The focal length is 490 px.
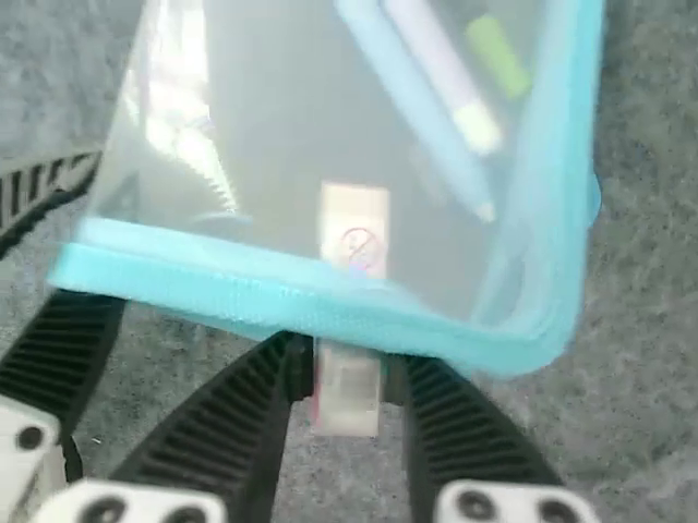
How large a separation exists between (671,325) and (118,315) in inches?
9.26

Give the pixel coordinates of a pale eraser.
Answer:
(347, 404)

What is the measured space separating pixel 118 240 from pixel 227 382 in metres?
0.058

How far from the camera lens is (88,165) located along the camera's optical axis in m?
0.144

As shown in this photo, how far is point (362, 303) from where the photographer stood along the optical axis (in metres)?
0.119

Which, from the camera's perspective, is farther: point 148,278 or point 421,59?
point 421,59

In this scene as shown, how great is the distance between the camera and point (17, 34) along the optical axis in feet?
0.694

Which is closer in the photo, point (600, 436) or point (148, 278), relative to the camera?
point (148, 278)

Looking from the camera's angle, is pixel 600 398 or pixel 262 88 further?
pixel 600 398

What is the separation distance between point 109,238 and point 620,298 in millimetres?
213

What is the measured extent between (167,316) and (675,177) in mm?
238

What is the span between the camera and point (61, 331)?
13.2 centimetres

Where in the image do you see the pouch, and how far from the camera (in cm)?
[274,143], 18.3 cm

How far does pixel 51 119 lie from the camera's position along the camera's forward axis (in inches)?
8.62

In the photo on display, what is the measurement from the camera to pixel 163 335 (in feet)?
0.783

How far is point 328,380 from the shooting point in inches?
4.88

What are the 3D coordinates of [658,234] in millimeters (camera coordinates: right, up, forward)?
(134, 12, 220)

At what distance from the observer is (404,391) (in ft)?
0.359

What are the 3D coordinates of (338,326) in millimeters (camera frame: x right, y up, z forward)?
(-5, -16, 119)
